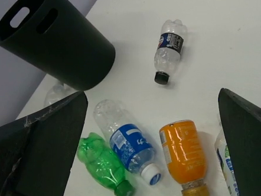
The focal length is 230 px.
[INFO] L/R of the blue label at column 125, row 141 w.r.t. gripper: Left.
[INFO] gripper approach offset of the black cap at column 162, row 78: 8.6 in.
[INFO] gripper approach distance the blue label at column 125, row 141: 3.2 in.
